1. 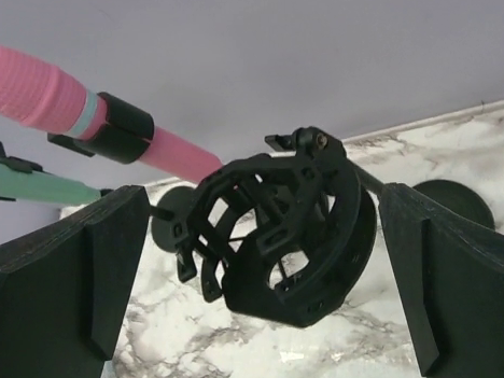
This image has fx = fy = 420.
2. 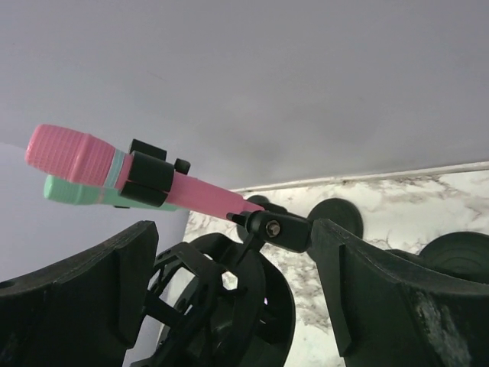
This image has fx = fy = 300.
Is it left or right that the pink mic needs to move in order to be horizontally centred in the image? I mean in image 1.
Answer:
right
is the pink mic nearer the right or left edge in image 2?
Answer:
left
